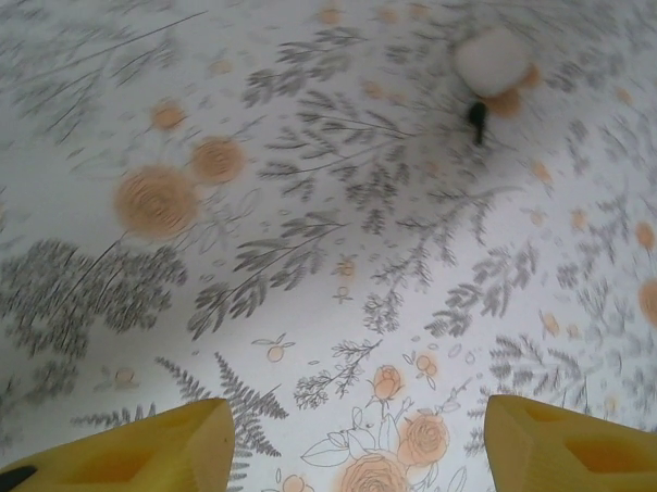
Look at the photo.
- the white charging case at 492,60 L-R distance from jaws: 10.0 cm to the right
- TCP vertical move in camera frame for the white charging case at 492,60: up
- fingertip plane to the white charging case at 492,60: 27.4 cm
